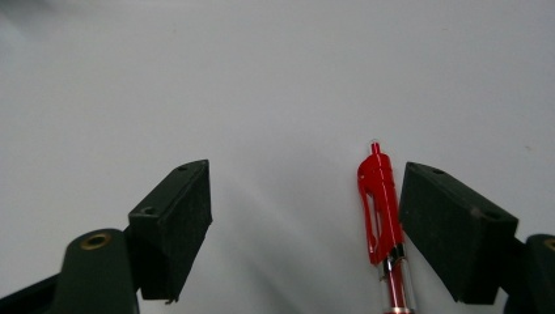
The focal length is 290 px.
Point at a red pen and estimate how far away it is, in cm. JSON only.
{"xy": [381, 216], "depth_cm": 11.8}
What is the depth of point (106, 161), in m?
0.161
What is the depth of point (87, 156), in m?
0.165
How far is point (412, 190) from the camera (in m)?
0.089
